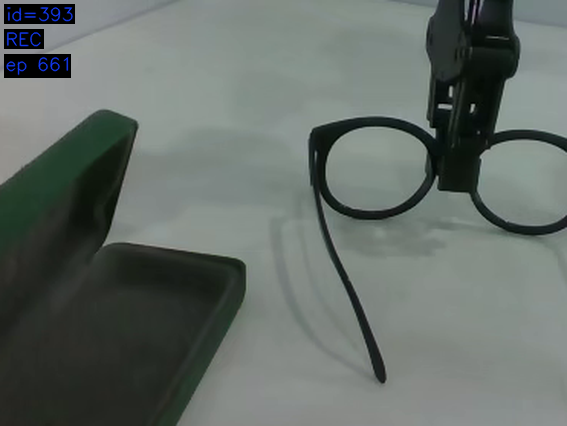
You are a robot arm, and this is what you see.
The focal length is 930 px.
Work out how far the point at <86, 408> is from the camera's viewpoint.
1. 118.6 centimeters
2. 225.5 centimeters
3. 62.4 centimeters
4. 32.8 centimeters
4
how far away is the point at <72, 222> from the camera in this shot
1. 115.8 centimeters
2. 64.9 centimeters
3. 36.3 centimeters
3
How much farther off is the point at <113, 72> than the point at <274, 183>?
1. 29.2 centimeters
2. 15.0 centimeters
2
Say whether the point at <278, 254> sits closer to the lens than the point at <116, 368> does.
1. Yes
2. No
2
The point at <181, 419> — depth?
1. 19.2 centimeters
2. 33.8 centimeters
2
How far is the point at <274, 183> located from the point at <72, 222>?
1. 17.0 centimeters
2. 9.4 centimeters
1
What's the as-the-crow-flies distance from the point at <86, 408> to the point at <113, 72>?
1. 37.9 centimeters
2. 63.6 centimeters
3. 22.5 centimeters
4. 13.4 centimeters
1
